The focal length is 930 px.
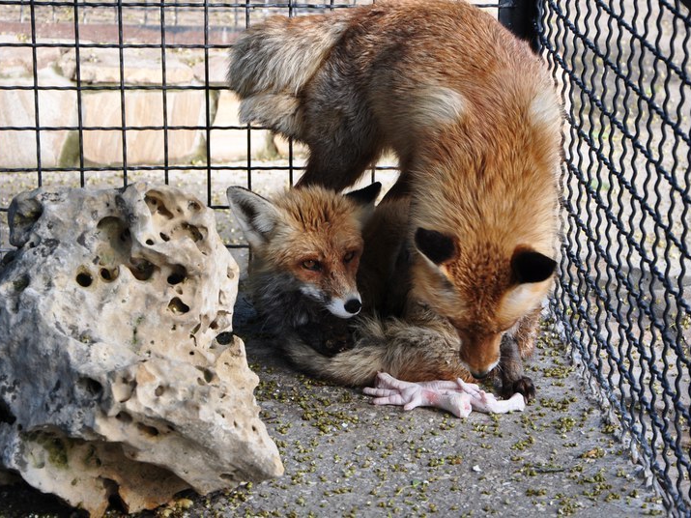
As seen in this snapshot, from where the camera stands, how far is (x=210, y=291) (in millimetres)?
3277

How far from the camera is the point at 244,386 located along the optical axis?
10.7 feet

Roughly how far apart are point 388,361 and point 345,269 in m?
0.45

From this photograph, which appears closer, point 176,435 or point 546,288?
point 176,435

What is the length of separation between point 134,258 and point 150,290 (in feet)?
0.43

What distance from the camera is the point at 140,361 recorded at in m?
2.80

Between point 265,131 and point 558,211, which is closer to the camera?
point 558,211

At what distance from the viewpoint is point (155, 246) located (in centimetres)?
314

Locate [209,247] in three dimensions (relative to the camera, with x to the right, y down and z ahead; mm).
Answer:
(-483, -39, 3303)

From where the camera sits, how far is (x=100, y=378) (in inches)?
108

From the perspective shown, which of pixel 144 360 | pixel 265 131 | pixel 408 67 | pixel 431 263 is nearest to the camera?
pixel 144 360

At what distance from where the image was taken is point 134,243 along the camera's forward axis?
3.13 metres

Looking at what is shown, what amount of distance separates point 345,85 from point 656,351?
2.16 meters

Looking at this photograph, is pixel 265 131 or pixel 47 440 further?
pixel 265 131

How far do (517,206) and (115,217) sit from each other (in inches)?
60.1

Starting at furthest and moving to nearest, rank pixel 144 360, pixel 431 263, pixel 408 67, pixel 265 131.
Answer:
pixel 265 131 → pixel 408 67 → pixel 431 263 → pixel 144 360

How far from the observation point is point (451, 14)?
4.37 meters

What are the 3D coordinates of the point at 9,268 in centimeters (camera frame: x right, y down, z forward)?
(-112, 3, 311)

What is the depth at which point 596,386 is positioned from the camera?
4062 millimetres

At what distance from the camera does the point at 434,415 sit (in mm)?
3813

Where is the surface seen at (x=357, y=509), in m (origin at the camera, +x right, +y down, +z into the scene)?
(0.04, 0.85, 3.14)

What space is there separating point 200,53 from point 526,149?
451 cm

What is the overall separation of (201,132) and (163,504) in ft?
16.0
